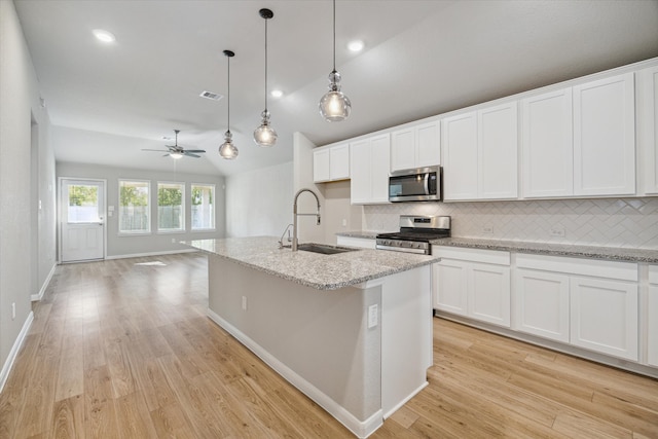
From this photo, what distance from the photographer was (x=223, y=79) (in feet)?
12.8

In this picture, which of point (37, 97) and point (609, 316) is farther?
point (37, 97)

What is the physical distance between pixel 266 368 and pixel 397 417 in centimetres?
109

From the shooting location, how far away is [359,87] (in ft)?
12.6

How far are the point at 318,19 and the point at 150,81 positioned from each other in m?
2.65

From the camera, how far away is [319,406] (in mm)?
1901

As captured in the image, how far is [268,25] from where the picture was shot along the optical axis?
277cm

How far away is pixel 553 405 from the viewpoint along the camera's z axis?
1921mm

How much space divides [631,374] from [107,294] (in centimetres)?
620

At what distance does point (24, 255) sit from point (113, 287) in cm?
213

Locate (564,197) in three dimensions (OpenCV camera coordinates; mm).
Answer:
(2205, -202, 2738)

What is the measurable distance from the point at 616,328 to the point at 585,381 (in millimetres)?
505

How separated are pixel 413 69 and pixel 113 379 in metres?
4.04

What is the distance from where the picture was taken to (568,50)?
2.61 metres

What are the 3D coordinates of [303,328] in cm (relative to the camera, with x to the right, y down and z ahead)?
(-18, 77, 206)

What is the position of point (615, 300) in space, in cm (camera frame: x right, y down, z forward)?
(224, 64, 230)

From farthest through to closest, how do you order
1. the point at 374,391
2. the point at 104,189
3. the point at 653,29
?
1. the point at 104,189
2. the point at 653,29
3. the point at 374,391

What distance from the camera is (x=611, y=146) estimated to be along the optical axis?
248cm

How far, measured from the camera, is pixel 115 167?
7.81 metres

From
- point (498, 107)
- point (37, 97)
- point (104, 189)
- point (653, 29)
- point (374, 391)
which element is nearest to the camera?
point (374, 391)

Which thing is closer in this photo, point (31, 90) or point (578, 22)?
point (578, 22)

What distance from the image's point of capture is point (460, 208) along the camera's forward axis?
3766mm
